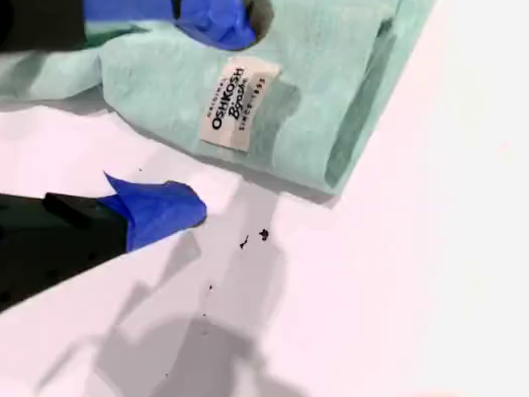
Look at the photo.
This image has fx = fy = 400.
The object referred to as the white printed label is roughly 2.3 cm long.
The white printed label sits 9.7 cm from the camera.
